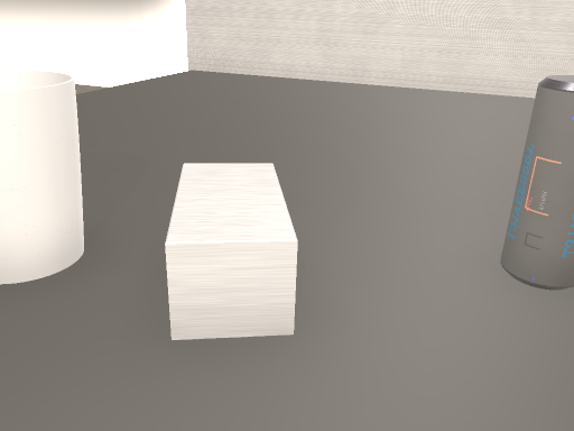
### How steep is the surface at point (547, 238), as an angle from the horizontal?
About 90 deg.

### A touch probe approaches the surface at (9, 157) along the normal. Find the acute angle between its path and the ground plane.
About 3 deg.

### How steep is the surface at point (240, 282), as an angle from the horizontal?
About 90 deg.

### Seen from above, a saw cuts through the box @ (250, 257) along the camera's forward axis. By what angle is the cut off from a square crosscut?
About 83 deg.

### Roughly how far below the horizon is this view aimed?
About 23 deg.

